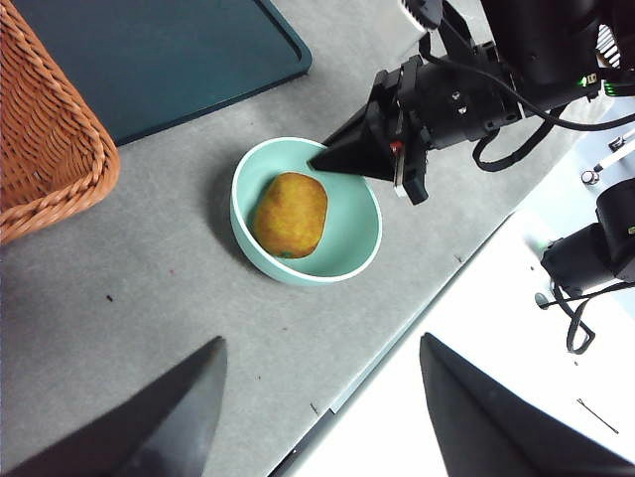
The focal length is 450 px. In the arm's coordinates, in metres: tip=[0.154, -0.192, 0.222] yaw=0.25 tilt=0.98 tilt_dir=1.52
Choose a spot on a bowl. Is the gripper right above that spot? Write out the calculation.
Bowl: at (357, 238)
Where the gripper would land: (196, 446)
Offset right in the picture: about 0.100 m
Offset up in the picture: about 0.153 m
Picture right, in the arm's axes = (cos(yaw), sin(yaw)) = (cos(0.25), sin(0.25)) = (0.969, 0.247)
Picture up, in the arm's axes = (-sin(yaw), cos(yaw)) = (-0.247, 0.969)
Move = offset right * picture right + offset up * picture up = 0.100 * (0.969, 0.247) + 0.153 * (-0.247, 0.969) = (0.059, 0.173) m
Goal = tip + move = (0.154, -0.192) + (0.059, 0.173) = (0.213, -0.019) m
Distance to move = sqrt(0.059^2 + 0.173^2) = 0.183 m
Lined up (within 0.02 m)? 0.183 >= 0.02, so no
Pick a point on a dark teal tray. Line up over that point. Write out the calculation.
Dark teal tray: at (159, 50)
Where the gripper would land: (196, 446)
Offset right in the picture: about -0.081 m
Offset up in the picture: about 0.310 m
Picture right, in the arm's axes = (cos(yaw), sin(yaw)) = (cos(0.25), sin(0.25)) = (0.969, 0.247)
Picture up, in the arm's axes = (-sin(yaw), cos(yaw)) = (-0.247, 0.969)
Move = offset right * picture right + offset up * picture up = -0.081 * (0.969, 0.247) + 0.310 * (-0.247, 0.969) = (-0.155, 0.280) m
Goal = tip + move = (0.154, -0.192) + (-0.155, 0.280) = (-0.001, 0.088) m
Distance to move = sqrt((-0.155)^2 + 0.280^2) = 0.320 m
Already lined up (within 0.02 m)? 0.320 >= 0.02, so no
